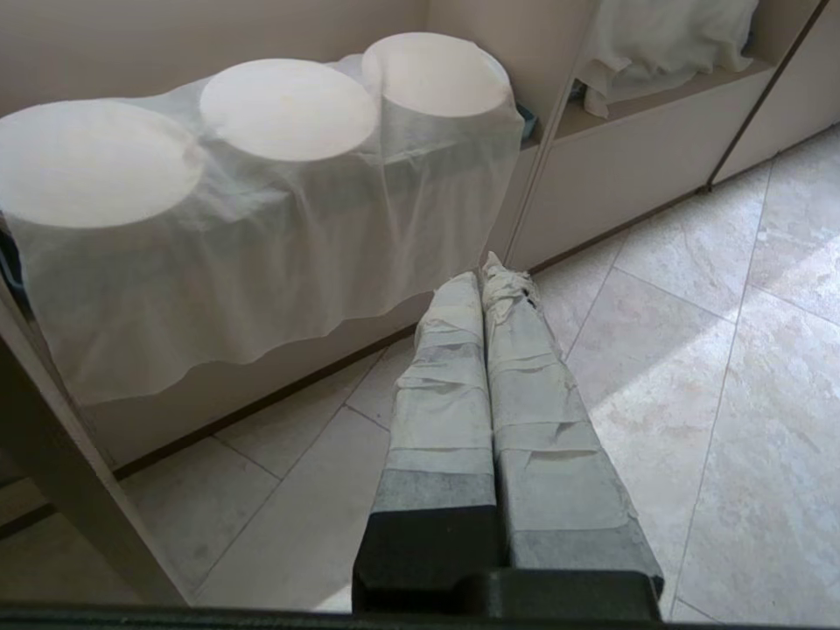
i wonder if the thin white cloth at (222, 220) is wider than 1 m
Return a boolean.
False
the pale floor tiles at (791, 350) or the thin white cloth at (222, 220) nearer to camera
The thin white cloth
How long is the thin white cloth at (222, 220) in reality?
0.746 m
